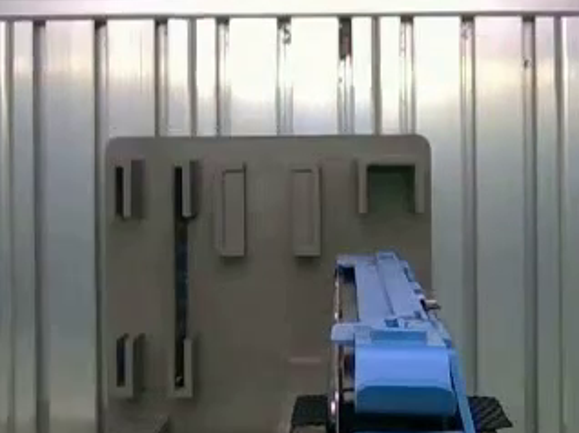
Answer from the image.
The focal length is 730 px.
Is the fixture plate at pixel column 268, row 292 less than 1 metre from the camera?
yes

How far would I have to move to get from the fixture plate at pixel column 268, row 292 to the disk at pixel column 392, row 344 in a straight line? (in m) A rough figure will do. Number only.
0.33

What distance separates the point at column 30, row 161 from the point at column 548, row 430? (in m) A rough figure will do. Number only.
0.38

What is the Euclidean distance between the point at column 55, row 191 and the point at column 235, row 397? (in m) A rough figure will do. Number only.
0.18

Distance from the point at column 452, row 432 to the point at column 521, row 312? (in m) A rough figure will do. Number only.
0.36

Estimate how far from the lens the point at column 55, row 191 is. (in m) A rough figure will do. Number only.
0.48

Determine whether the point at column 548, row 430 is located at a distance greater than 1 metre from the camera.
no

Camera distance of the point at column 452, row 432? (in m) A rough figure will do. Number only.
0.13

